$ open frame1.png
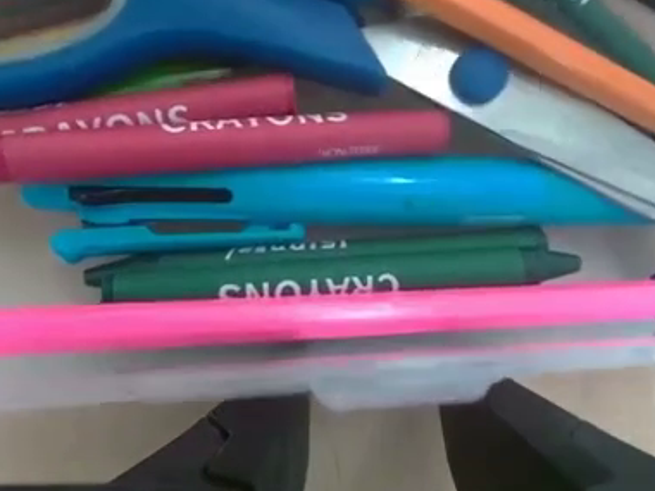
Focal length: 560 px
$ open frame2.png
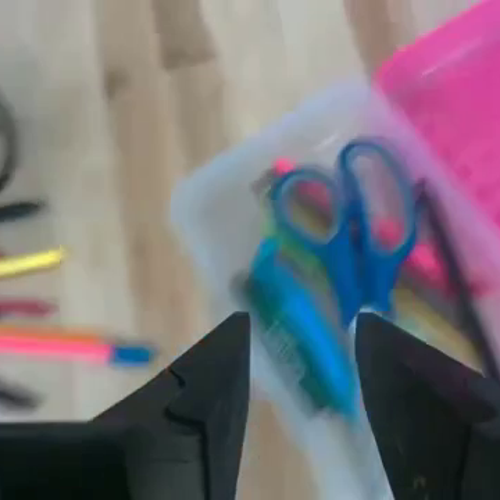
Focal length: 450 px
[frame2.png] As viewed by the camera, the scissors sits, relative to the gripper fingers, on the right.
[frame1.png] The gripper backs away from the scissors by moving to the right.
